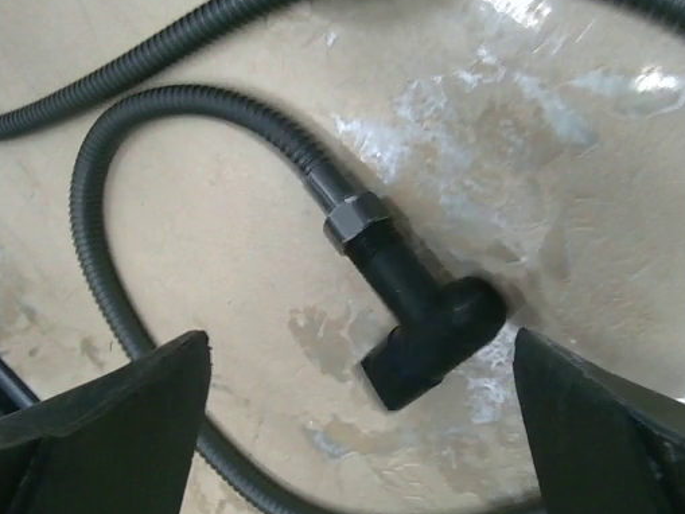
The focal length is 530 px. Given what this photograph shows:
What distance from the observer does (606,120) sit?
0.525 feet

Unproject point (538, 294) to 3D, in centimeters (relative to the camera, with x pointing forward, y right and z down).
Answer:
(18.1, 6.8, 1.3)

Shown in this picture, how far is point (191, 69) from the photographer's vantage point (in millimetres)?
234

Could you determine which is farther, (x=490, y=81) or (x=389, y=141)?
(x=389, y=141)

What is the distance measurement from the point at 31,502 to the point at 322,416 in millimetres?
177

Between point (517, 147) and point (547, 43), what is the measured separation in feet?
0.106

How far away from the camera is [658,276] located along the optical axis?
6.34 inches

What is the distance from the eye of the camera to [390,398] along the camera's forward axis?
0.197m

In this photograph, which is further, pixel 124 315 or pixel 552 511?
pixel 124 315

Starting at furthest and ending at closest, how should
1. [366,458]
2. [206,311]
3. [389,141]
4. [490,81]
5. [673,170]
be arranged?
[206,311] → [366,458] → [389,141] → [490,81] → [673,170]

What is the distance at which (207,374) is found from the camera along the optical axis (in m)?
0.148

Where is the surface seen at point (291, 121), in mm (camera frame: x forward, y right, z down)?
(210, -20, -53)

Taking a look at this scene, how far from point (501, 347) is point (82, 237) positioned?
0.216 metres

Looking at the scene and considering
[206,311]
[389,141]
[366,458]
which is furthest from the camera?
[206,311]

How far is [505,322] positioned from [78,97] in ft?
0.724

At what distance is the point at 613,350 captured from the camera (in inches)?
6.77

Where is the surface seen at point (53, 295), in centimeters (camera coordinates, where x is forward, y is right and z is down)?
(32.2, -17.3, 2.3)

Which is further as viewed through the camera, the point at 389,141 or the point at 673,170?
the point at 389,141

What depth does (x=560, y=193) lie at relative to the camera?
171mm

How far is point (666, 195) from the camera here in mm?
156

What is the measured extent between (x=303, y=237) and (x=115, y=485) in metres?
0.142

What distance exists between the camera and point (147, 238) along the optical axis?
0.271 metres

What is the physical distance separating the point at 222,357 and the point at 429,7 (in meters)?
0.181
